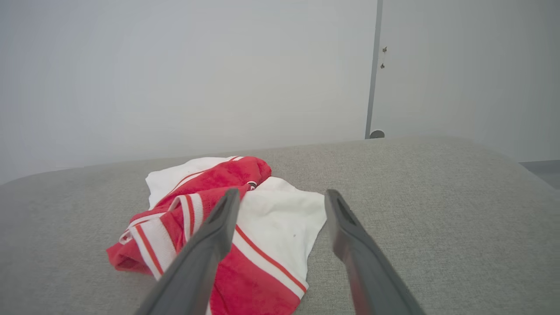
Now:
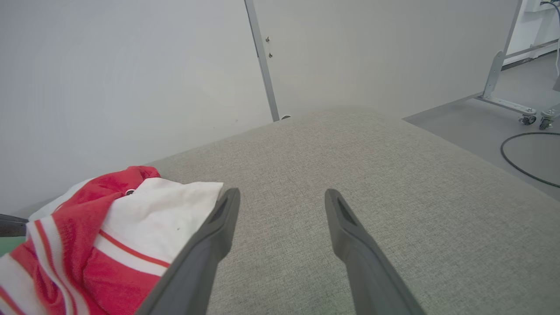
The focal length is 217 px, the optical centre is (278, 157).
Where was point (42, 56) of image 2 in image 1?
[181, 37]
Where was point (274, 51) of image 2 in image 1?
[387, 62]
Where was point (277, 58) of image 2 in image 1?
[387, 70]
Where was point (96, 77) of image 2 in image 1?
[219, 63]
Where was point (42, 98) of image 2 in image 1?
[173, 73]
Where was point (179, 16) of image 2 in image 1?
[305, 17]
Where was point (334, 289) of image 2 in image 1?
out of view
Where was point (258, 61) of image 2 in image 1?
[371, 71]
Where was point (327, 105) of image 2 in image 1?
[427, 129]
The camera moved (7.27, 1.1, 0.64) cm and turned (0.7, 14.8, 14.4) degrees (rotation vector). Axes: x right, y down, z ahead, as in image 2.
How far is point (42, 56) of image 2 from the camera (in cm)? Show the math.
Same point in image 1: (181, 37)
Lens distortion: too large to triangulate
Depth ≈ 40.4 cm
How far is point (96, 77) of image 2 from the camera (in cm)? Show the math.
Same point in image 1: (219, 63)
Lens distortion: too large to triangulate
Depth ≈ 45.3 cm
